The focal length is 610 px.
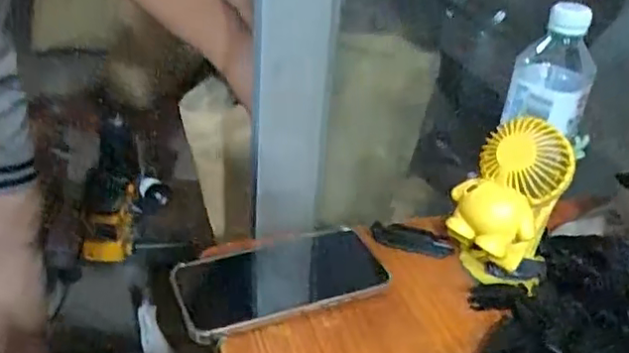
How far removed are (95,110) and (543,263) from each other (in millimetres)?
1187

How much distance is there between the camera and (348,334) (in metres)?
0.459

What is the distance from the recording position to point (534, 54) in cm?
54.1

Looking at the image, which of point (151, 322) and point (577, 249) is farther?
point (151, 322)

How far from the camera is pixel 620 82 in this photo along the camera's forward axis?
3.467 ft

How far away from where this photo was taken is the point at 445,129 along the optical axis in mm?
741

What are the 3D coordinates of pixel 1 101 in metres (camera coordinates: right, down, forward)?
(-0.423, -0.101, 0.823)

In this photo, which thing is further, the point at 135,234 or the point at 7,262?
the point at 135,234

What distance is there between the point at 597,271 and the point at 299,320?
23.9 centimetres

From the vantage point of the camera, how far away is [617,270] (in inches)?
18.41

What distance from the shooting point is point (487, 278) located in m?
0.522

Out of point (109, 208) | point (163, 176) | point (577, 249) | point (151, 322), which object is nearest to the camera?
point (577, 249)

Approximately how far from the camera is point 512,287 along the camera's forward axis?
0.501 meters

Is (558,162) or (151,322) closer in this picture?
(558,162)

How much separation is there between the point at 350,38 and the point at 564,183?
395 millimetres

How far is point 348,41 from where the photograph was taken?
789 mm

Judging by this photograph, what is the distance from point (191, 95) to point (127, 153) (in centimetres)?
79.4

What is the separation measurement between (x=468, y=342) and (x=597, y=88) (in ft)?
2.540

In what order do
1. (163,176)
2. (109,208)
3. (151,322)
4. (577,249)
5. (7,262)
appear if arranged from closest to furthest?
(577,249) → (7,262) → (151,322) → (109,208) → (163,176)

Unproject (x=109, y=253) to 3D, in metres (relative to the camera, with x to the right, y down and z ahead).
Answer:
(-0.417, 0.156, 1.239)

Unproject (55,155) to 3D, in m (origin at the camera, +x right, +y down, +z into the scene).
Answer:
(-0.725, -0.060, 1.702)

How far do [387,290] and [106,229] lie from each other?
0.844 m

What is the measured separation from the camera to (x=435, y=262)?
54.6 cm
